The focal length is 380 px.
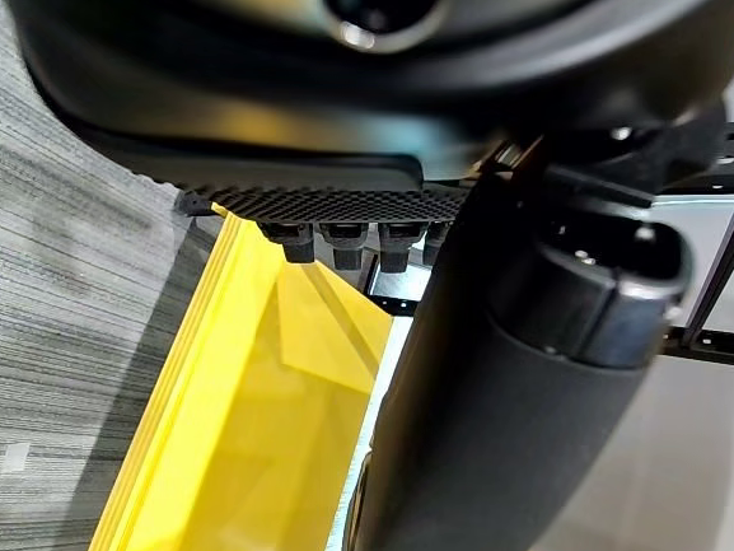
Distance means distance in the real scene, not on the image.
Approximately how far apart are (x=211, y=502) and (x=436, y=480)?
2.028 ft

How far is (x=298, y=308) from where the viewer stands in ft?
2.13

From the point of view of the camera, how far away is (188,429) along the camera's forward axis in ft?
1.71

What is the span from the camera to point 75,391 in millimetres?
589

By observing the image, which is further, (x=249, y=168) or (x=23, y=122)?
(x=23, y=122)

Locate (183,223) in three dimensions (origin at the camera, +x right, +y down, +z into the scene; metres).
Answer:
(-0.321, -0.089, 0.694)

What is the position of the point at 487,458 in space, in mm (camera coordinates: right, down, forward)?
(21, 31, 64)

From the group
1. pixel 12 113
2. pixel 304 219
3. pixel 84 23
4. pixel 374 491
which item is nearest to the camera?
pixel 84 23

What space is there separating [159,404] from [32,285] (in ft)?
0.79

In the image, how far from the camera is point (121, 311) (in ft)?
2.06

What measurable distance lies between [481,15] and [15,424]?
29.25 inches

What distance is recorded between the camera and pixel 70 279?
57.2 cm

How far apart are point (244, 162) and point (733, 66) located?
65 mm

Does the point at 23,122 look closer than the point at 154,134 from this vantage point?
No

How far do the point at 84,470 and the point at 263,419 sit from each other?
29.2cm

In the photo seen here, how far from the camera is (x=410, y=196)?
9.4 cm

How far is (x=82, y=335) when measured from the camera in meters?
0.59

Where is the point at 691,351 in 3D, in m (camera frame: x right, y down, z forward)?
(0.492, 0.116, 0.566)

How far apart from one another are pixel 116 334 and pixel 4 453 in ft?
0.68

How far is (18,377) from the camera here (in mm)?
535

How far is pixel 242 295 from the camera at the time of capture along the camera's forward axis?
0.57 m

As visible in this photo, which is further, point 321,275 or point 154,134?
point 321,275

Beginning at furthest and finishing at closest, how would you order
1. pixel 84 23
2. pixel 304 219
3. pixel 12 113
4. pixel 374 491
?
pixel 12 113 → pixel 304 219 → pixel 374 491 → pixel 84 23
